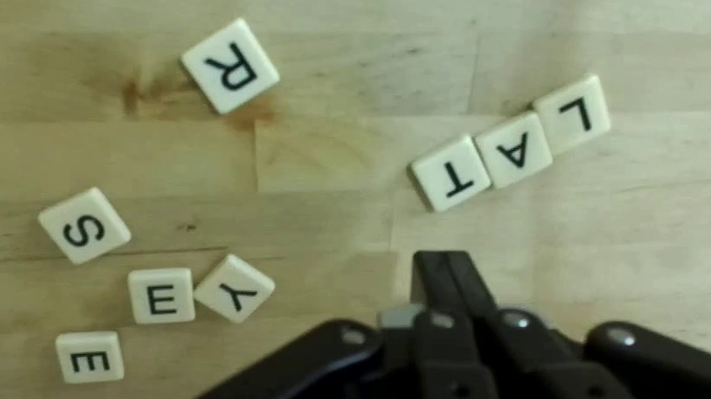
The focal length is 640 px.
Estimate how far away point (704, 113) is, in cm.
19.2
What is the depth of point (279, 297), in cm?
20.7
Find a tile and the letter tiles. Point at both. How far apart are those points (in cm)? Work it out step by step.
Tile: pixel (513, 150), depth ≈ 18.6 cm
Letter tiles: pixel (235, 287), depth ≈ 19.8 cm
Offset across the image ≈ 9.3 cm
Depth offset = 19.8 - 18.6 = 1.2 cm
Total distance = √(offset across the image² + depth offset²) = √(9.3² + 1.2²) = 9.4 cm
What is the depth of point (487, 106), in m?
0.181
